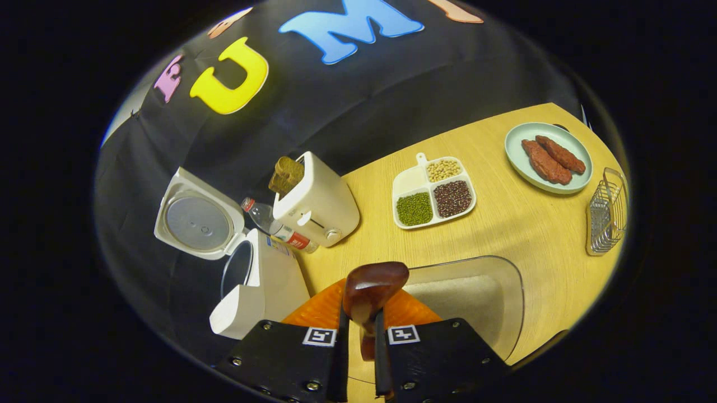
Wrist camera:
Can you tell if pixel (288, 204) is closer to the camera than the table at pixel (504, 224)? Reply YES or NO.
NO.
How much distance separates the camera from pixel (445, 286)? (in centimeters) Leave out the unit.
21.6
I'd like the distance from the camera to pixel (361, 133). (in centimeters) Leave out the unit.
51.0
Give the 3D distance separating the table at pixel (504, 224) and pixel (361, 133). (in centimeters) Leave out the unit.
46.6
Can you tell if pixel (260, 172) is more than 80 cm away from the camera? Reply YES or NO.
NO.
